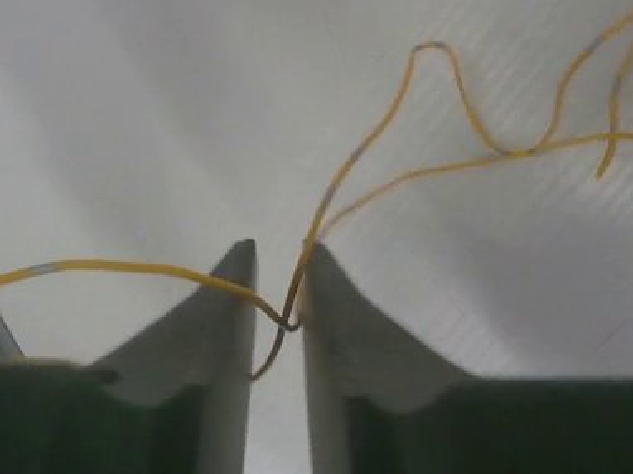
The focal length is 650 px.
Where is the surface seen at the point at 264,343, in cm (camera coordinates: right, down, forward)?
(-1.9, 3.8, 23.3)

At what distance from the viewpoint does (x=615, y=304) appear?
0.176m

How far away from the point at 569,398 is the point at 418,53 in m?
0.177

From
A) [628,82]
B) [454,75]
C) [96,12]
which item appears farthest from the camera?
[96,12]

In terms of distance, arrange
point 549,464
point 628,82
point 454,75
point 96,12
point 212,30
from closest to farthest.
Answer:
1. point 549,464
2. point 628,82
3. point 454,75
4. point 212,30
5. point 96,12

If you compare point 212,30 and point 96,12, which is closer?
point 212,30

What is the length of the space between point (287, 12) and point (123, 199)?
10.4 centimetres

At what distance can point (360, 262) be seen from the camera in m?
0.212

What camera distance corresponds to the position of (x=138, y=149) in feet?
0.849

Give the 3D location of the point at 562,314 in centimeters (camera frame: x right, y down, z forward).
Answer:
(6.7, 2.1, 18.3)

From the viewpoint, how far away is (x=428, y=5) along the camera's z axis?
19.6 cm

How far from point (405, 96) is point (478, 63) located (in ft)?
0.079

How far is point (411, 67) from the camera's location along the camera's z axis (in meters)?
0.200

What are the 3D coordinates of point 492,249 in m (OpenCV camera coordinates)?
(0.051, 0.003, 0.191)

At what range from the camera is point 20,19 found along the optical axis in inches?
11.58

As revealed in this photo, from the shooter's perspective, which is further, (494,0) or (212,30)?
(212,30)

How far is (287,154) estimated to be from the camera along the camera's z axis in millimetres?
224

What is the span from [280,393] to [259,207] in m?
0.066

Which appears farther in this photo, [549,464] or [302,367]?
[302,367]

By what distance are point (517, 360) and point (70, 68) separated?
218mm

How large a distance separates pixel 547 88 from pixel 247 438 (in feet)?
0.512

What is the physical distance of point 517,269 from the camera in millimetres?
188

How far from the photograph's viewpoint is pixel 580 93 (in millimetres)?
177
